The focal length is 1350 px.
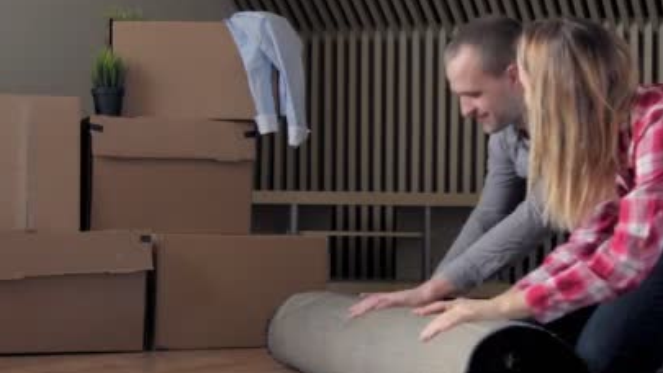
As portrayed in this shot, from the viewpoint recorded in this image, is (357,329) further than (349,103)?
No

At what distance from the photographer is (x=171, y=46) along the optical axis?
446 centimetres

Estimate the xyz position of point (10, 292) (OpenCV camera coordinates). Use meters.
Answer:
(-0.94, 0.31, 3.99)

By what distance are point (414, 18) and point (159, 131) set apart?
2.31m

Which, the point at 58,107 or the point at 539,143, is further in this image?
the point at 58,107

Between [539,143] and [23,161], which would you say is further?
[23,161]

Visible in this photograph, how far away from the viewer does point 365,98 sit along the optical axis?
253 inches

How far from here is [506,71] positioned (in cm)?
272

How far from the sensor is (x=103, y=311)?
13.5 ft

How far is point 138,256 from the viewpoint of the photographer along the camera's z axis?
4120 millimetres

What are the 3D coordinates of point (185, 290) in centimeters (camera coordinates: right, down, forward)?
(-46, 33, 425)

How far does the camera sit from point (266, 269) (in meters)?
4.33

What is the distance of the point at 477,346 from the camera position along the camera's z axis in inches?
90.5

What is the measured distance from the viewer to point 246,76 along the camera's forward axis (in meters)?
4.44

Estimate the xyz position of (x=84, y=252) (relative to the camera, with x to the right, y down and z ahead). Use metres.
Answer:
(-0.74, 0.20, 4.05)

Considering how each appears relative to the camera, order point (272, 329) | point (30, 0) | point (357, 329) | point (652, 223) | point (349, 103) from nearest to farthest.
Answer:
1. point (652, 223)
2. point (357, 329)
3. point (272, 329)
4. point (30, 0)
5. point (349, 103)

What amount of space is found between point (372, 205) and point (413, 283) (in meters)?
0.47

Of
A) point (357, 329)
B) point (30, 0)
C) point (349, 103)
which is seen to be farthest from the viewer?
point (349, 103)

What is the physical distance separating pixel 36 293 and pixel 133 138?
62cm

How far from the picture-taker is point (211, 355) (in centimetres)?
400

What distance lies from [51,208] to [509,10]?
9.23 ft

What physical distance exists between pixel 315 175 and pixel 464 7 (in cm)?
108

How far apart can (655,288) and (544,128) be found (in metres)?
1.17
